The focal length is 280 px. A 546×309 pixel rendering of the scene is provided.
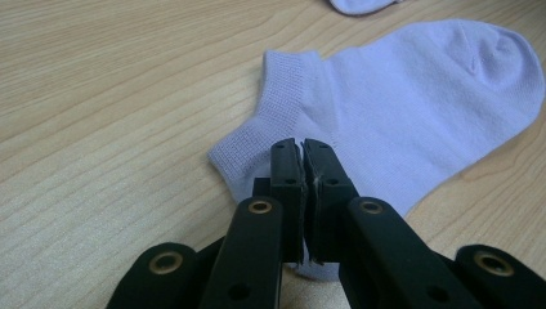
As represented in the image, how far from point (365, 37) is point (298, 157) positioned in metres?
0.111

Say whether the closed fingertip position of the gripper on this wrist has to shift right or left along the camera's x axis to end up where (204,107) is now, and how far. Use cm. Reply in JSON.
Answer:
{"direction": "left", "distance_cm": 4.0}

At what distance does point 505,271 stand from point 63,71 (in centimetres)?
16.3

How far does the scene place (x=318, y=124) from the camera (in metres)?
0.112

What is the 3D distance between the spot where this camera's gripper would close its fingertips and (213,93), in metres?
0.053

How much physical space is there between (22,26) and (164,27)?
2.44 inches

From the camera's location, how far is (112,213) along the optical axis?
3.84 inches

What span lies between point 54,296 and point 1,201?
0.126 feet

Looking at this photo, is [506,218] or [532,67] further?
[532,67]

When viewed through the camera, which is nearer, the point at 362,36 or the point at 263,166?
the point at 263,166

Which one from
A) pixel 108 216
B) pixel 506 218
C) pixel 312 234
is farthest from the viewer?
pixel 506 218

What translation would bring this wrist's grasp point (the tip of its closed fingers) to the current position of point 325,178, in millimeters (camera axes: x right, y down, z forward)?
(5, -1, -37)

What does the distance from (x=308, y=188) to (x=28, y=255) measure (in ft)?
0.296

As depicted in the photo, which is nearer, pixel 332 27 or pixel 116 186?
pixel 116 186

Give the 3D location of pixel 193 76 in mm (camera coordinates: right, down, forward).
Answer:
(-37, -37, 131)

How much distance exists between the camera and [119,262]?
91 mm

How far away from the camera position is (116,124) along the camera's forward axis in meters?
0.113

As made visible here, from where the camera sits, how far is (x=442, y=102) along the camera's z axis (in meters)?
0.142

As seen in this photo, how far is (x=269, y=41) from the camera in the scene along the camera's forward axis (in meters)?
0.150

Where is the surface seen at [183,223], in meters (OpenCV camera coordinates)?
(-0.032, 0.024, 0.100)

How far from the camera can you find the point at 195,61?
135 mm

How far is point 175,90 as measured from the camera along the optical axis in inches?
4.94

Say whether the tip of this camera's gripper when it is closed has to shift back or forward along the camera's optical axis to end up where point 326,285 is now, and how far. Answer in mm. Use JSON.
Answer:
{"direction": "back", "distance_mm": 21}

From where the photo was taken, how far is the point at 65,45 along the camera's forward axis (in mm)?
127

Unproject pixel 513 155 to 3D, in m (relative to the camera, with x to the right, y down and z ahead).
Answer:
(0.121, 0.000, 0.140)

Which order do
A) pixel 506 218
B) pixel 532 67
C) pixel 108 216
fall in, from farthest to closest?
pixel 532 67, pixel 506 218, pixel 108 216

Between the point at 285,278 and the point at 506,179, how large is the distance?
11.8cm
